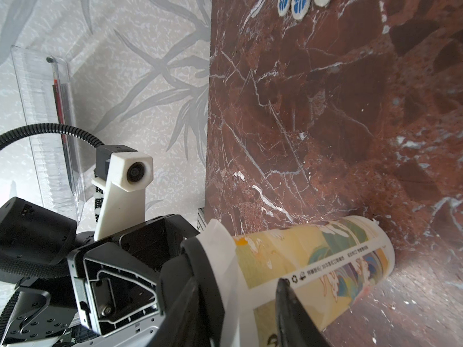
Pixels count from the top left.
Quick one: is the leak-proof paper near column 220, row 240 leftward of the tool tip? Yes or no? yes
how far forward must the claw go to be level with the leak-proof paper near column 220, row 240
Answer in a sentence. Along where the gripper points, the separation between its tips and the leak-proof paper near column 220, row 240 is 2.3 centimeters.
